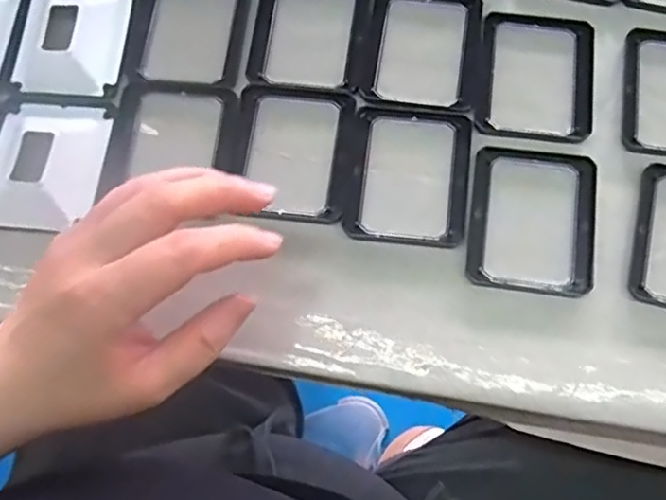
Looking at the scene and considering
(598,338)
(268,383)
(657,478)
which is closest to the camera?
(598,338)

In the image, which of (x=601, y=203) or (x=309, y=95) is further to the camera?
(x=309, y=95)

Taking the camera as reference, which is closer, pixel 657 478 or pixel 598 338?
pixel 598 338

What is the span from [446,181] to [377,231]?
4.9 centimetres

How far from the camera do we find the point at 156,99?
375mm

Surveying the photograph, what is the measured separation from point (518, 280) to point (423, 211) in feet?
0.21

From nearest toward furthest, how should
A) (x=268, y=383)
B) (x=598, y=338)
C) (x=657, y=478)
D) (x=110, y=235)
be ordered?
(x=110, y=235) → (x=598, y=338) → (x=657, y=478) → (x=268, y=383)

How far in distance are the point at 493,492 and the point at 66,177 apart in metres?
0.34

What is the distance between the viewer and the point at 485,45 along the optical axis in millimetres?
364

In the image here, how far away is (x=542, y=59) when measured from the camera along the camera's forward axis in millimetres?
360

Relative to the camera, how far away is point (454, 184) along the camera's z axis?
1.134 feet

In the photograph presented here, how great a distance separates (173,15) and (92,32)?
0.05 meters

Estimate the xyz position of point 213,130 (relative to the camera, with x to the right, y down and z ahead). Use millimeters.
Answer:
(-69, -71, 369)

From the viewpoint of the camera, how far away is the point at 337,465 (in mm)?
411

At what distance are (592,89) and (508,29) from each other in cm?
6.3

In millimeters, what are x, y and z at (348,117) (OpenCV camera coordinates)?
(10, -78, 363)

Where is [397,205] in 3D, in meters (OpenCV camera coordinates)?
(0.037, -0.026, 0.347)

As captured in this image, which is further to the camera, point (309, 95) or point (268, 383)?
point (268, 383)

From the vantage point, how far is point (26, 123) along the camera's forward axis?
369 mm

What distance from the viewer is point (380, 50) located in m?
0.37

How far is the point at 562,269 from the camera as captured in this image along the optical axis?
33.0cm

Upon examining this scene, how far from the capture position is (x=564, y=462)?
436 millimetres

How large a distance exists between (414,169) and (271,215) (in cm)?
8.5
